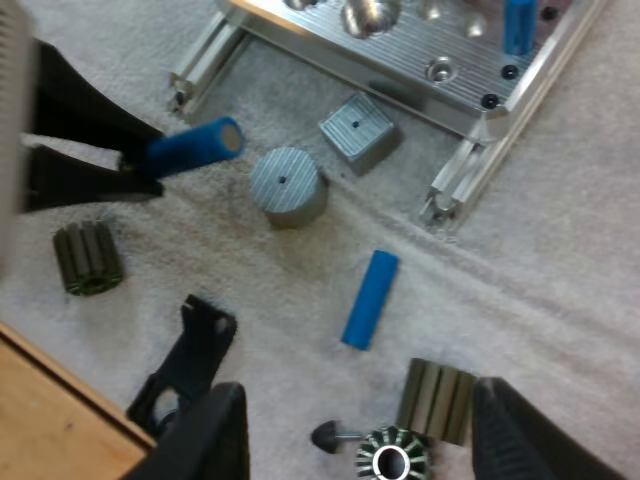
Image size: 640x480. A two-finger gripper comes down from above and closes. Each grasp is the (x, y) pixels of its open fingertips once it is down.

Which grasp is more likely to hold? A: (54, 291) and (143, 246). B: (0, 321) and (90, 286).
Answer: A

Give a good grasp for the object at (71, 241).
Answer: [[45, 281], [151, 247]]

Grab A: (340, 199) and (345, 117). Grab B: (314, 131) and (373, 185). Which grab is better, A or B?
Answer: B

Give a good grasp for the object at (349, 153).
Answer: [[319, 107], [408, 176]]

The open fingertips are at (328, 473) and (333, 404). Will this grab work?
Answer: Yes

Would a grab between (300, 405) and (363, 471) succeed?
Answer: No

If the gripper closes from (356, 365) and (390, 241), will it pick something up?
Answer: Yes

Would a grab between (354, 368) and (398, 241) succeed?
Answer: Yes

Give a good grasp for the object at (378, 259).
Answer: [[344, 292], [400, 311]]

